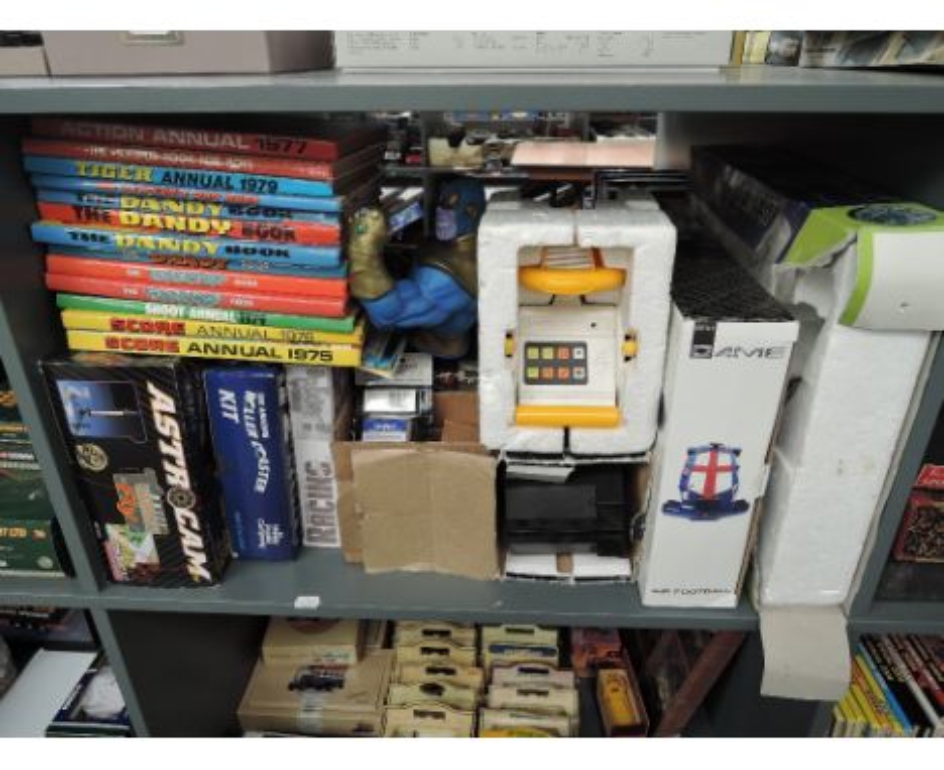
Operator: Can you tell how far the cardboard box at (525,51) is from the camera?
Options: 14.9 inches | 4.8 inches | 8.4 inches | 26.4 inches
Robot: 26.4 inches
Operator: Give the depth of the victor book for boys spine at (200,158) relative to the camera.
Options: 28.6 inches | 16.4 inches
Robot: 28.6 inches
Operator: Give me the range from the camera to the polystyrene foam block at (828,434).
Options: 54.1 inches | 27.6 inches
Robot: 27.6 inches
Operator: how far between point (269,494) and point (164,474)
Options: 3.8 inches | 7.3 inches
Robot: 3.8 inches
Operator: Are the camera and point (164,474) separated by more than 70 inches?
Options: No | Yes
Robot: No
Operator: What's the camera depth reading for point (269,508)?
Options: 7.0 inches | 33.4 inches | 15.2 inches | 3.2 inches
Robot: 33.4 inches
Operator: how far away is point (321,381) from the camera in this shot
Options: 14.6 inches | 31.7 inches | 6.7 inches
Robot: 31.7 inches
